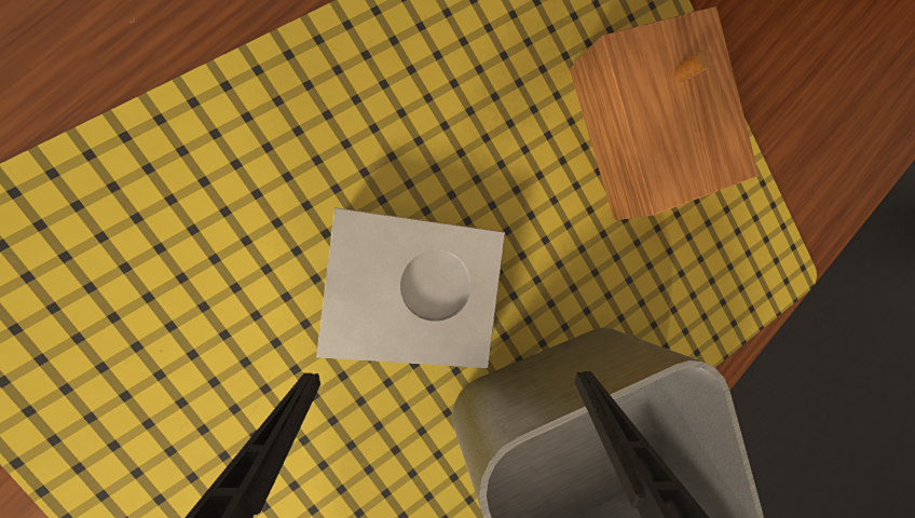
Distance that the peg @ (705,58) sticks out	14 millimetres
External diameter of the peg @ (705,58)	8 millimetres
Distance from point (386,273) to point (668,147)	155 millimetres
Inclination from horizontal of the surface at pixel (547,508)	0 degrees
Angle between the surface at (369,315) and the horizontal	0 degrees
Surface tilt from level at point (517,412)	90 degrees
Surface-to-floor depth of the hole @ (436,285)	6 millimetres
